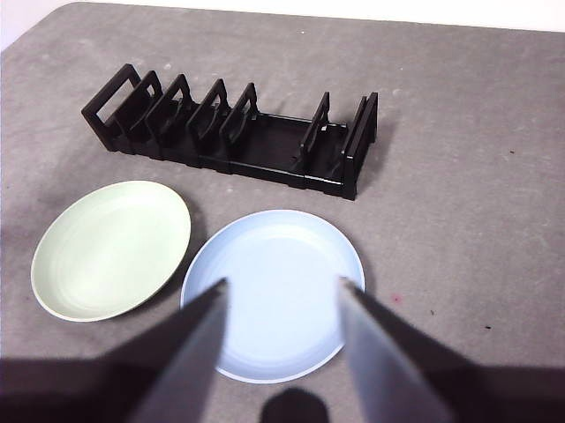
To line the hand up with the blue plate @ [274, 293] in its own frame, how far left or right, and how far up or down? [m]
0.017 m to the left, 0.179 m down

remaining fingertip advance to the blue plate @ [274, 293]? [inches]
10.7 in

